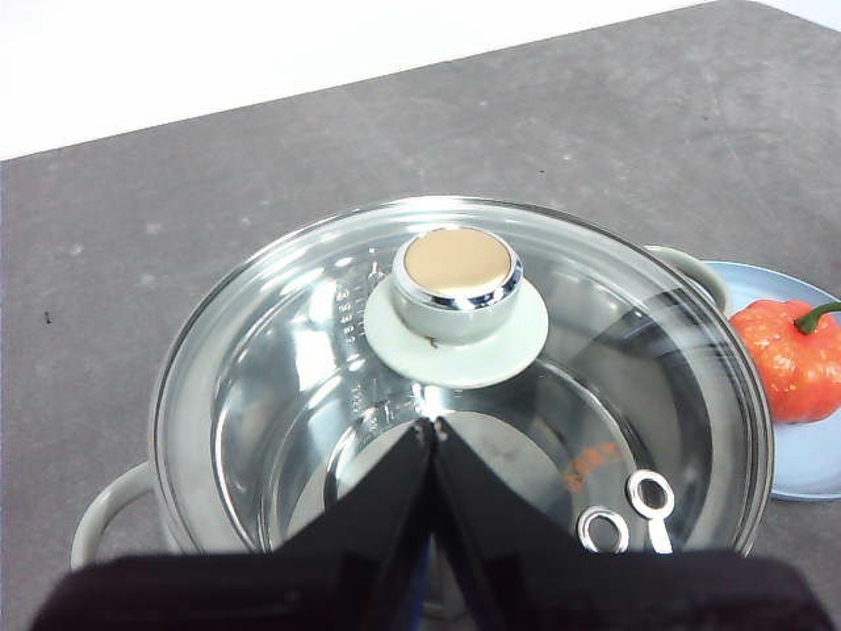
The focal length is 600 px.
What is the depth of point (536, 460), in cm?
24.9
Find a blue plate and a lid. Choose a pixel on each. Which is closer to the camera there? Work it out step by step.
Blue plate: at (807, 454), depth ~ 36.3 cm
Lid: at (279, 404), depth ~ 26.9 cm
Comparison: 26.9 < 36.3
Closer: lid
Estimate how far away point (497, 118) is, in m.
0.67
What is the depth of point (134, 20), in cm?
60.1
